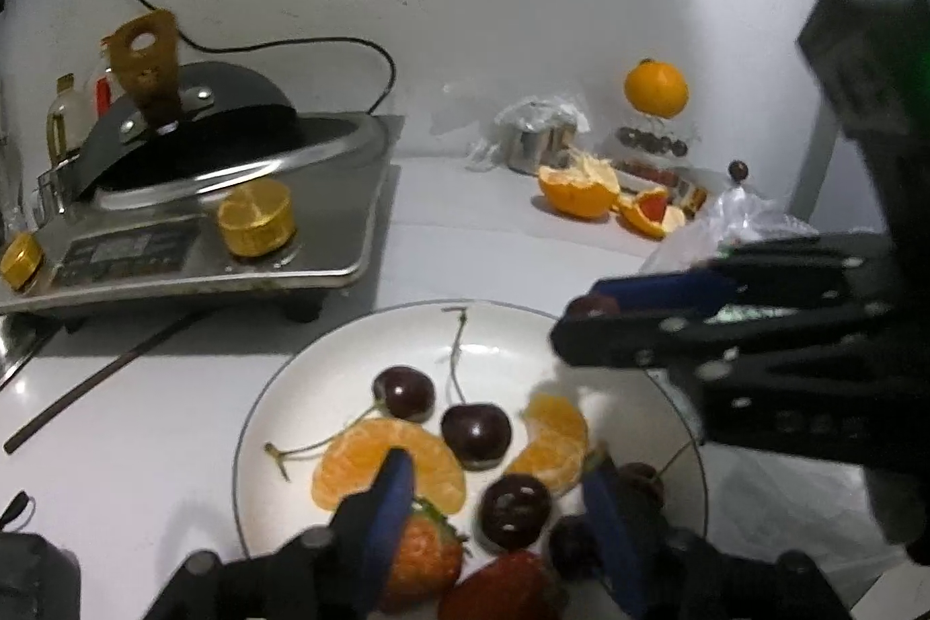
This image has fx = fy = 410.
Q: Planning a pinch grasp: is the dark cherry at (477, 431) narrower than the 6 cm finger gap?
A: yes
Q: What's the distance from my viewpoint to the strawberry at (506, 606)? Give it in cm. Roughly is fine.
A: 10
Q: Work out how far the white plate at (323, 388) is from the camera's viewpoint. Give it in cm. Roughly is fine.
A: 17
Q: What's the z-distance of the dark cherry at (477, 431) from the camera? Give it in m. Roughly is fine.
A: 0.16
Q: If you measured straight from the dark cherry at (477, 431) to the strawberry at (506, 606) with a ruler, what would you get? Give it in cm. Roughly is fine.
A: 7
